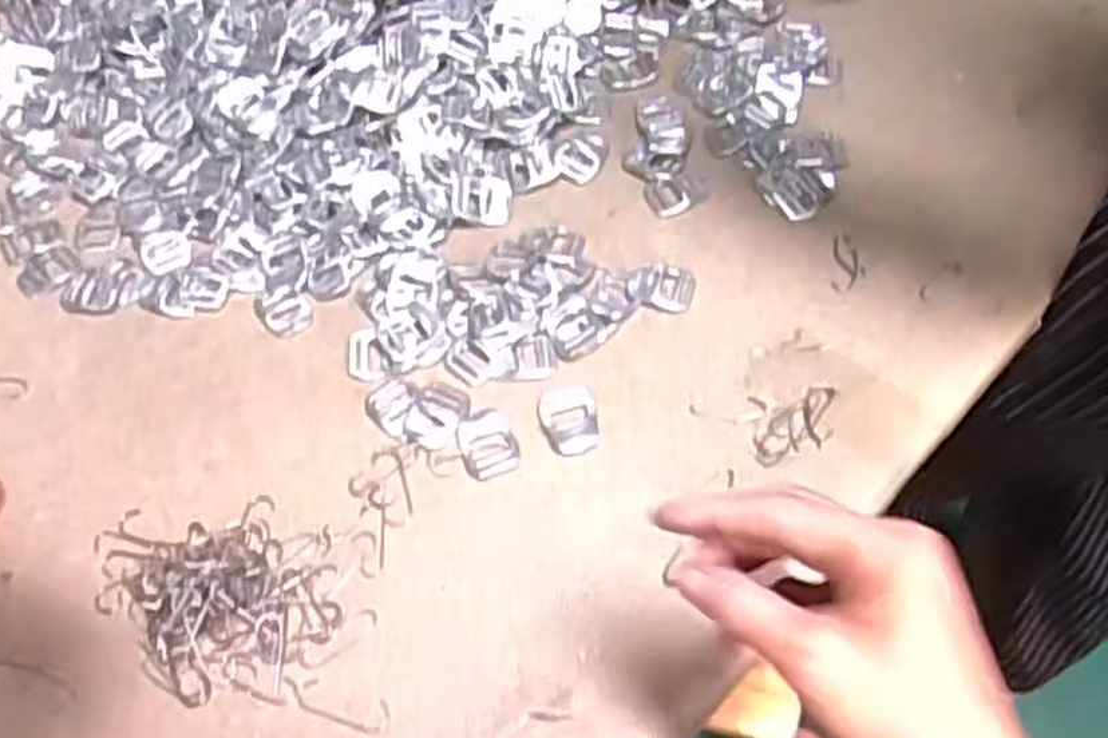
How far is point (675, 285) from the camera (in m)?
0.565
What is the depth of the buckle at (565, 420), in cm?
52.7
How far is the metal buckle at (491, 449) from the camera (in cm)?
52.2
